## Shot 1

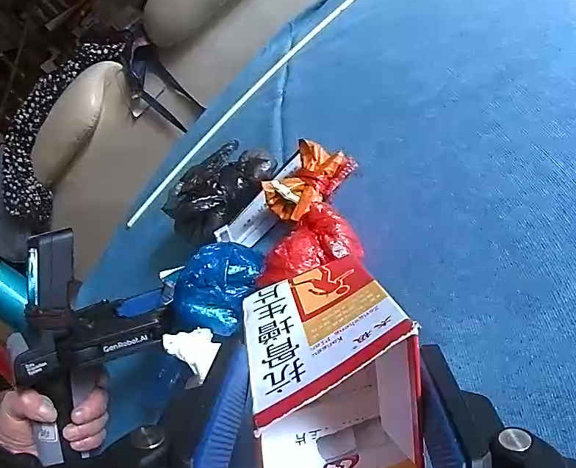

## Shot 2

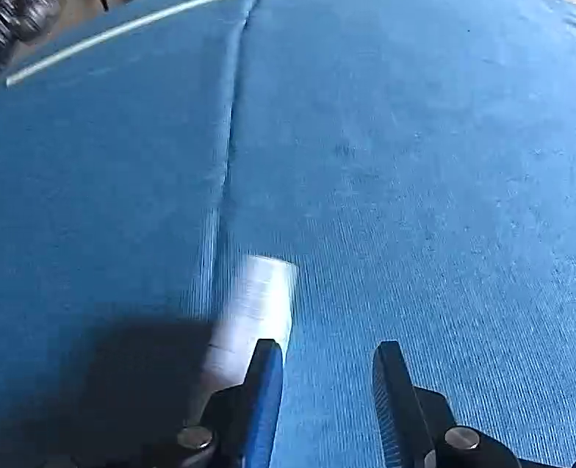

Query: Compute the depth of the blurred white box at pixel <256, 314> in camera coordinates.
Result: about 19.9 centimetres
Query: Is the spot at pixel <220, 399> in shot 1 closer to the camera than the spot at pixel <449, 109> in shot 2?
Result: yes
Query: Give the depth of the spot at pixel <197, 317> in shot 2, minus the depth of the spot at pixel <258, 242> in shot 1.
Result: -17.0 centimetres
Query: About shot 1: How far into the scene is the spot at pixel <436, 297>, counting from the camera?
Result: about 23.3 centimetres
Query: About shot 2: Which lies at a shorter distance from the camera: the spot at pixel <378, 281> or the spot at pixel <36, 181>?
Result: the spot at pixel <378, 281>
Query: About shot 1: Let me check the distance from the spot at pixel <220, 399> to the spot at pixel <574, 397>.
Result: about 14.5 centimetres
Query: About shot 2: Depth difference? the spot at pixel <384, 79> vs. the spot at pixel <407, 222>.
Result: about 10.2 centimetres
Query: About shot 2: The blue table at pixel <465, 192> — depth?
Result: about 24.9 centimetres
